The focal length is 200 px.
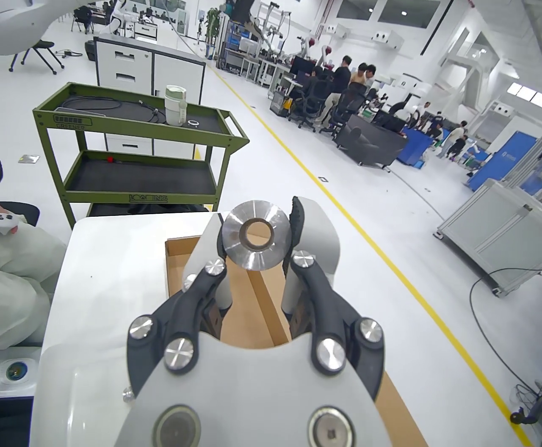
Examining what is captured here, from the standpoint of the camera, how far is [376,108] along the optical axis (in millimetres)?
3552

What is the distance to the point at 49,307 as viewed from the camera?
53.7 centimetres

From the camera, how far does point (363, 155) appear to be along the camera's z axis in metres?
3.359

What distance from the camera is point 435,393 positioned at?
100.9 centimetres

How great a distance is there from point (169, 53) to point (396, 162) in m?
4.660

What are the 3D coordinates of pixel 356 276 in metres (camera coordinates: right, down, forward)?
(0.685, 0.456, 1.490)

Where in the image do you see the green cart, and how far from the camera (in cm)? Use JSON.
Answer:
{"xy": [135, 126], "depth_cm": 70.2}

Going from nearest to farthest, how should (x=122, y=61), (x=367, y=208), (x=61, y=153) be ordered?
1. (x=122, y=61)
2. (x=61, y=153)
3. (x=367, y=208)

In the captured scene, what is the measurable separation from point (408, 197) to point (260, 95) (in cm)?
405.6

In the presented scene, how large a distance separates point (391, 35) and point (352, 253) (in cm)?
697.6

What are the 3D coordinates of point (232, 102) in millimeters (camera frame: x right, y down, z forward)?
(-599, -2097, 3750)

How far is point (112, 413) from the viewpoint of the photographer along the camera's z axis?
1.021 feet

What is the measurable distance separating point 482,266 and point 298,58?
4.209 meters

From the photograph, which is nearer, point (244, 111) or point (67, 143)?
point (67, 143)

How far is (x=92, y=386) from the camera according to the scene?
1.079 ft

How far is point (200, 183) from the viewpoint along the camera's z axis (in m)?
1.133

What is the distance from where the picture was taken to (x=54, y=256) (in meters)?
0.583

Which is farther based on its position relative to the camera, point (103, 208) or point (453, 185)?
point (453, 185)
